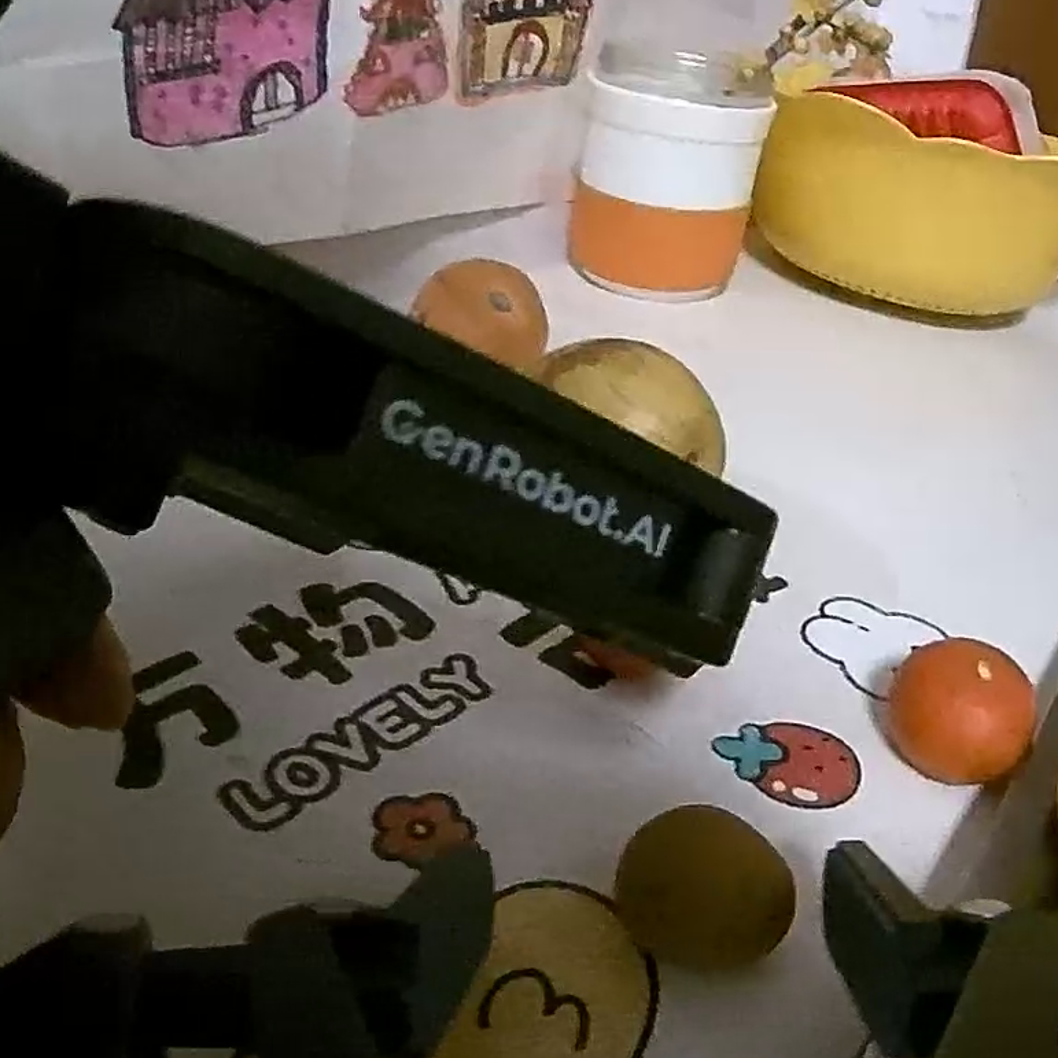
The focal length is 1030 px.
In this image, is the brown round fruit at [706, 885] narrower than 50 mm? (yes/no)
Yes.
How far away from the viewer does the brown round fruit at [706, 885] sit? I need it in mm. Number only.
160
